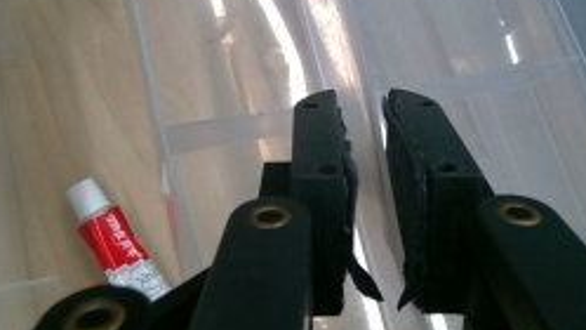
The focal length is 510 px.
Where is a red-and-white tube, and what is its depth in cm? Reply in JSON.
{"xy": [109, 241], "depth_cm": 23.1}
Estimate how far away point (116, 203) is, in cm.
25.6
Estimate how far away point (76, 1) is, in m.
0.29
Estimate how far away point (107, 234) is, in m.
0.23
